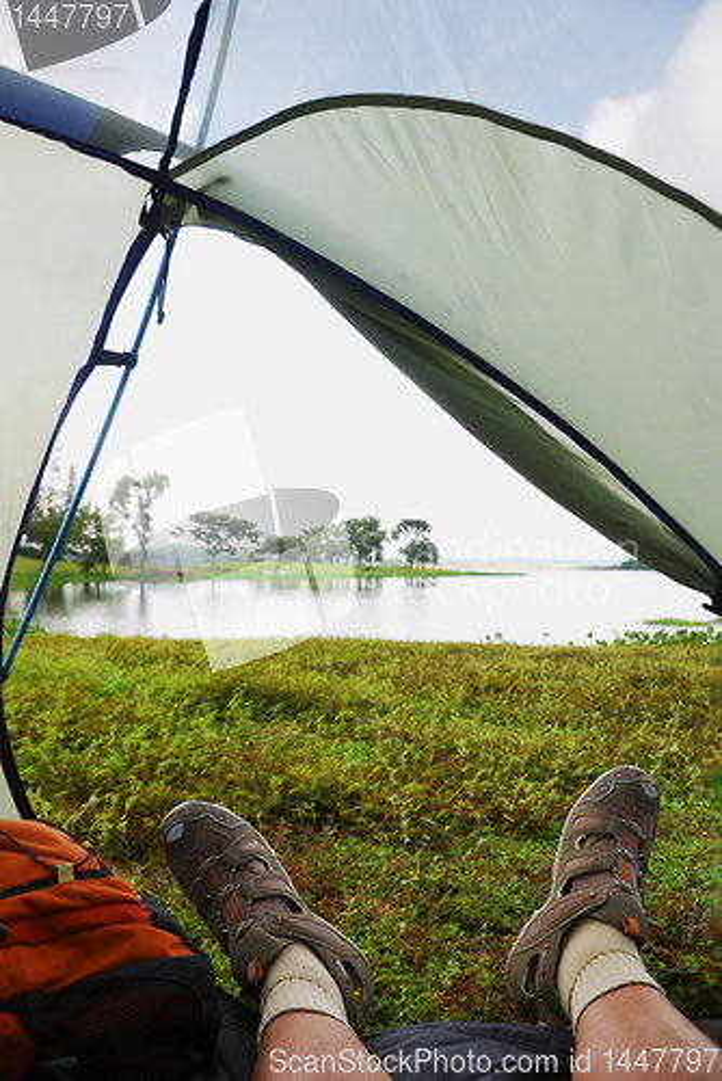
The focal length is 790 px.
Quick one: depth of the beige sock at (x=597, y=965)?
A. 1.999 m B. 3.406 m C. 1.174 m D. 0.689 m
D

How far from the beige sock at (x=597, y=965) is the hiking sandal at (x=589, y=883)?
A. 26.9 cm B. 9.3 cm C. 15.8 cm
B

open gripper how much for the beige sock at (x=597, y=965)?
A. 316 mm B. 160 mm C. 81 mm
C

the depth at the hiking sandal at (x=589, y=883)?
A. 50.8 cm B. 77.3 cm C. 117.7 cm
B

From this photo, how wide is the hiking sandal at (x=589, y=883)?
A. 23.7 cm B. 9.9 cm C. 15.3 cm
B

